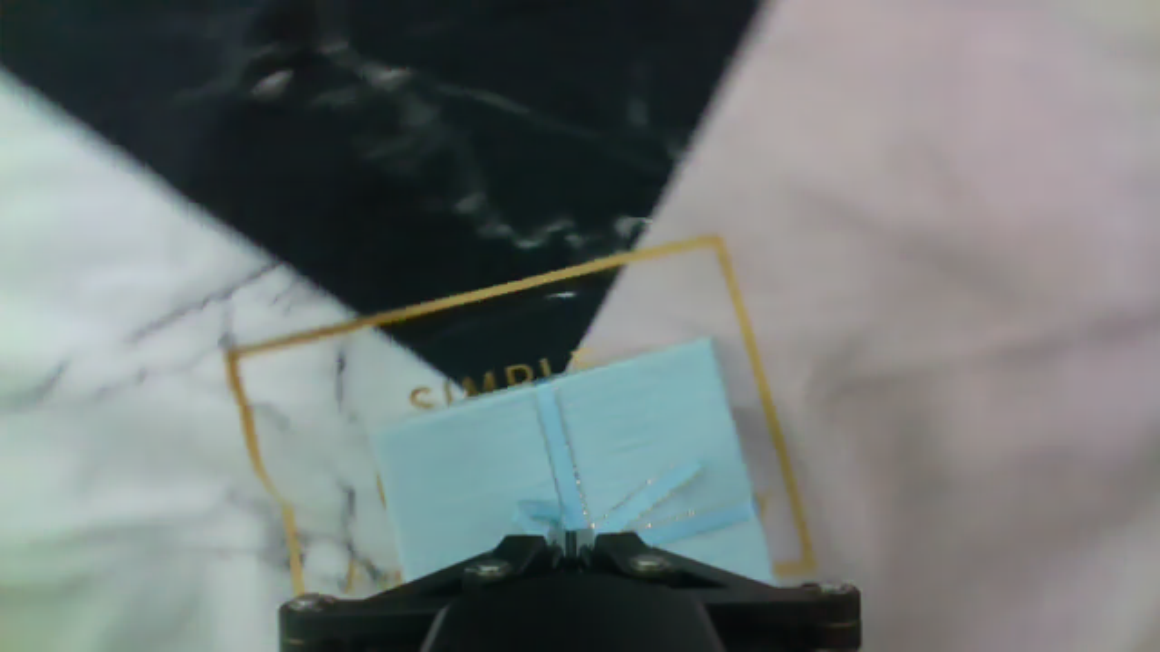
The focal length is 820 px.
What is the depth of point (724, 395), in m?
0.350
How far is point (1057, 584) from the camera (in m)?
0.423
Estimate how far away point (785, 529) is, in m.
0.419
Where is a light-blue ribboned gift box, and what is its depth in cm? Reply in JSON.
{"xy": [599, 450], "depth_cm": 34.8}
